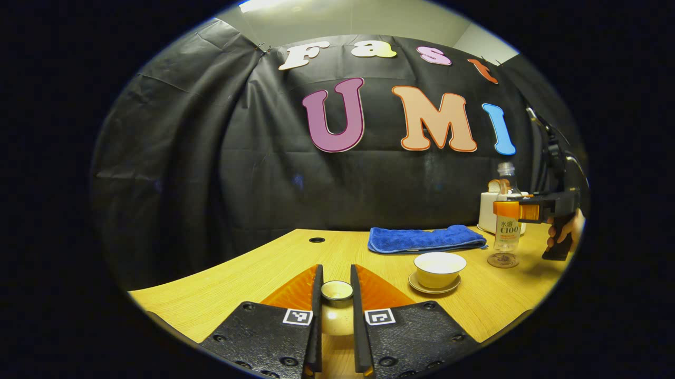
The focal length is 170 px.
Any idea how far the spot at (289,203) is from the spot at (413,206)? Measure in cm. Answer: 48.4 cm.
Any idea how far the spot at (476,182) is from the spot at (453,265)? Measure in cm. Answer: 51.4 cm.
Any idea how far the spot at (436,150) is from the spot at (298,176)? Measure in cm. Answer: 54.9 cm.
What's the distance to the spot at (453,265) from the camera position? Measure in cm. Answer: 19.8 cm.
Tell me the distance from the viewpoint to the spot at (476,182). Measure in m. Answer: 0.504 m.
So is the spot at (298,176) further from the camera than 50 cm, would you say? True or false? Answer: True.
